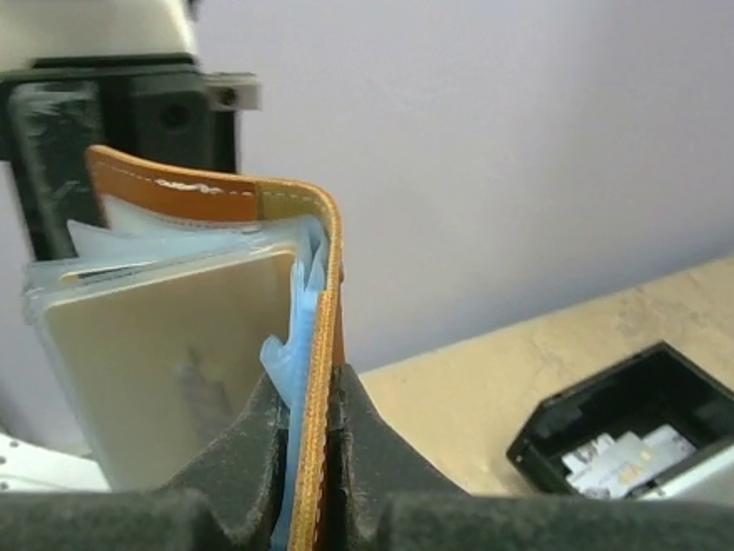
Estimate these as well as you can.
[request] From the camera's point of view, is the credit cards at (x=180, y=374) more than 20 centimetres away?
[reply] No.
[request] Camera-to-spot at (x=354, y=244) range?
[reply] 72.4 centimetres.
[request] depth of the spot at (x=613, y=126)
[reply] 73.9 centimetres.
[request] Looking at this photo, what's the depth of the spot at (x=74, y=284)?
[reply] 13.8 centimetres.
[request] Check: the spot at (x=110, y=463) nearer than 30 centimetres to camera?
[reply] Yes.
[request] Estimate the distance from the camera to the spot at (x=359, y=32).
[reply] 60.4 centimetres.
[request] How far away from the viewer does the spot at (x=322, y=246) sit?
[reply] 13.0 centimetres.
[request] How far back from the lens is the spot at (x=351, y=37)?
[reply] 60.5 centimetres.
